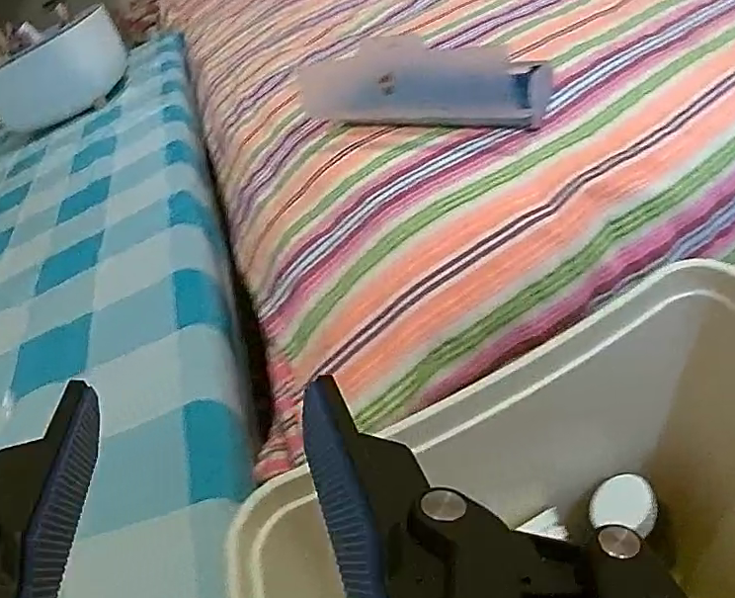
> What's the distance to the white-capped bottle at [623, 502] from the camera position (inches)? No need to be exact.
Looks like 10 inches.
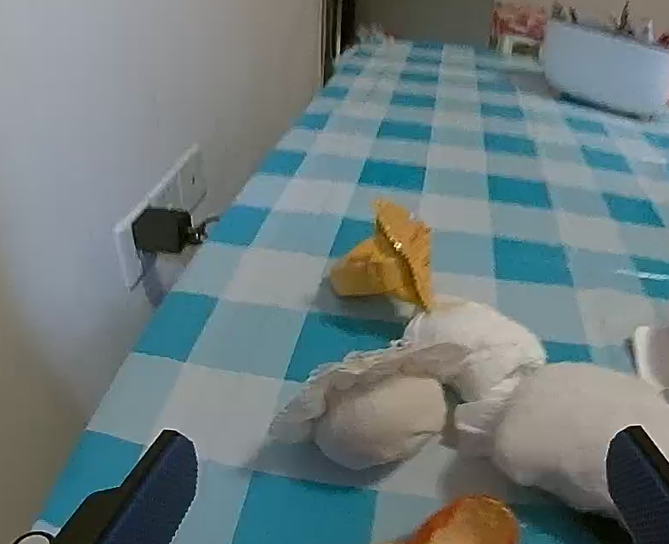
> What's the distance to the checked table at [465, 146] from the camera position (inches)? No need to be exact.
Looks like 20 inches.
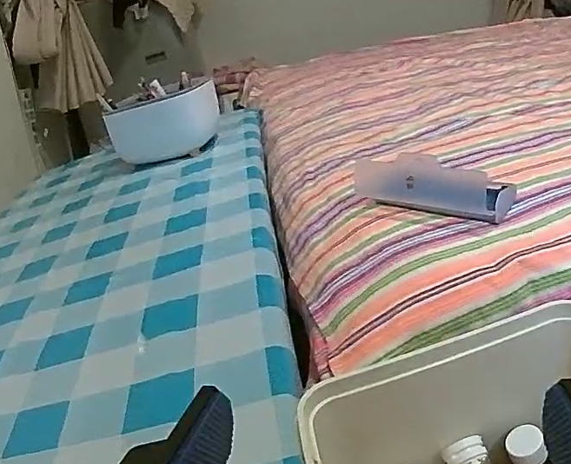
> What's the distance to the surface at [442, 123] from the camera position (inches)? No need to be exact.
Looks like 30 inches.
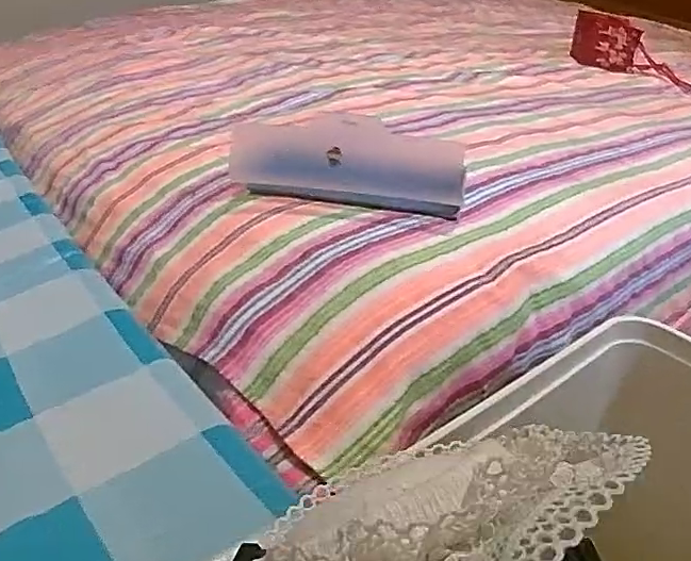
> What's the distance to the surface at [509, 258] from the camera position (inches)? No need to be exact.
Looks like 16 inches.
